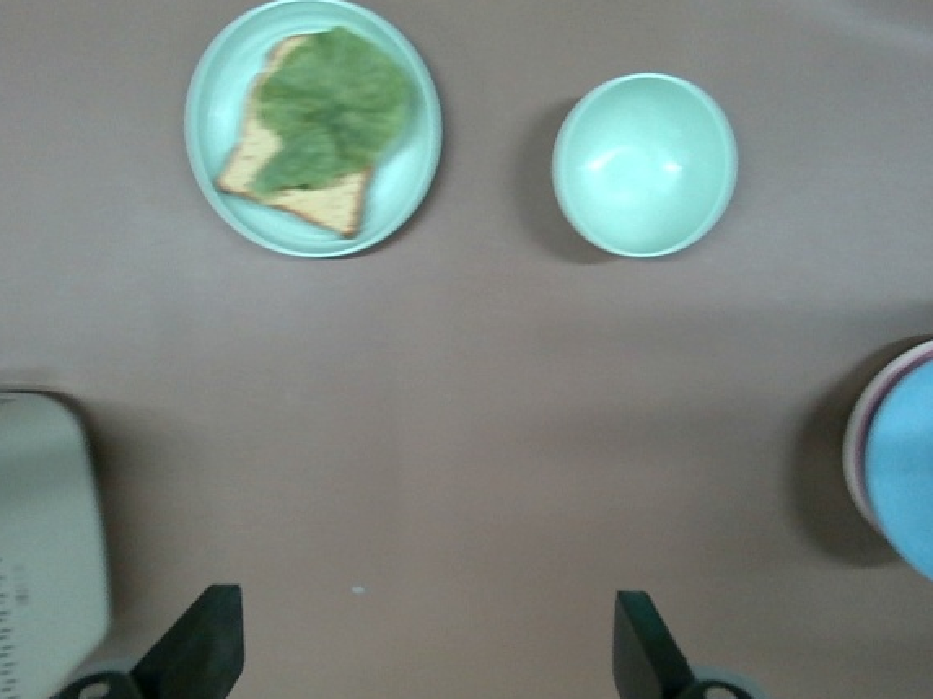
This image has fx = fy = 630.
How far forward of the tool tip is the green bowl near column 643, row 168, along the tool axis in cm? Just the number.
36.8
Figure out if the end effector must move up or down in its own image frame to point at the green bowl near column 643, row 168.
up
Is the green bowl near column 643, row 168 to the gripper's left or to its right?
right
